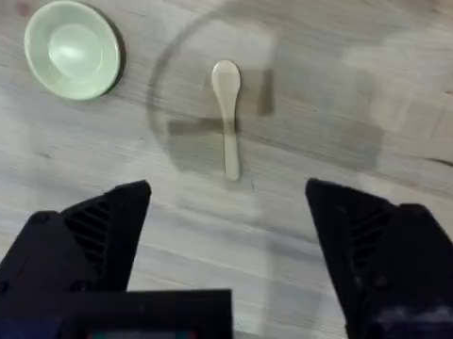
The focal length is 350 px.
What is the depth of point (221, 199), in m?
0.35
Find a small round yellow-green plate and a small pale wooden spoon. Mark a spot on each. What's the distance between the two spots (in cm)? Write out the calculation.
Small round yellow-green plate: pixel (71, 41), depth ≈ 29.1 cm
Small pale wooden spoon: pixel (226, 72), depth ≈ 29.8 cm
Difference in the image plane ≈ 13.3 cm
Depth difference = 29.8 - 29.1 = 0.7 cm
Straight-line distance = sqrt(difference in the image plane^2 + depth difference^2) = sqrt(13.3^2 + 0.7^2) = 13.3 cm
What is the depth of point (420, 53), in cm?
29.0
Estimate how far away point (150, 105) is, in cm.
31.3
